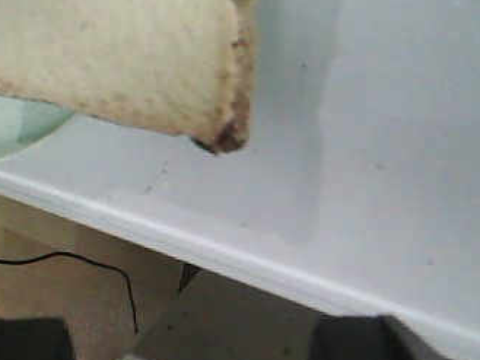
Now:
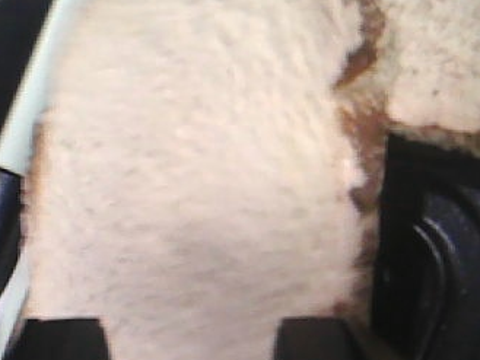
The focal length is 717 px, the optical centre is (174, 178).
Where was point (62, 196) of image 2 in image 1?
out of view
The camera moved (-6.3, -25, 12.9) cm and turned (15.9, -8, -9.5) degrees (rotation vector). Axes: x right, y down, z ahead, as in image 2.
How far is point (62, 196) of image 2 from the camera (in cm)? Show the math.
In image 1: out of view, so can't triangulate
Estimated depth ≈ 16.8 cm
